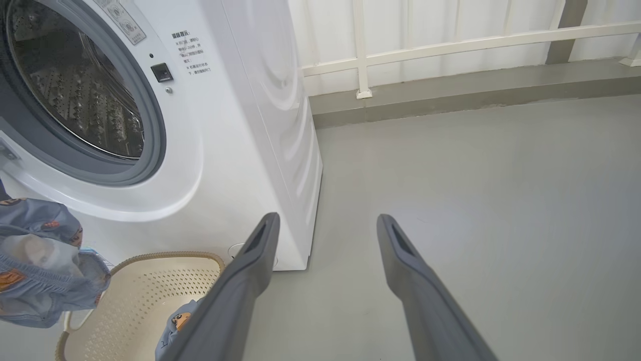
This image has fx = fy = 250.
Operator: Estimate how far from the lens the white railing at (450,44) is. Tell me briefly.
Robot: Seen from the camera, the white railing at (450,44) lies at a depth of 981 mm.
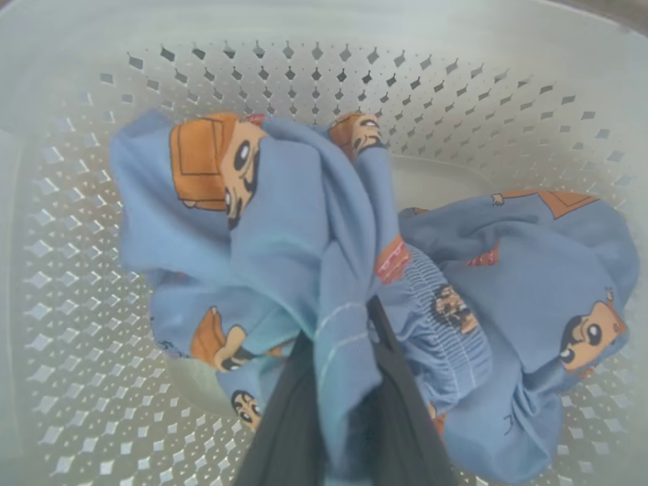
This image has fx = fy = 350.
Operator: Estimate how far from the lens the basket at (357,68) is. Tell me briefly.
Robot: Seen from the camera, the basket at (357,68) lies at a depth of 157 mm.
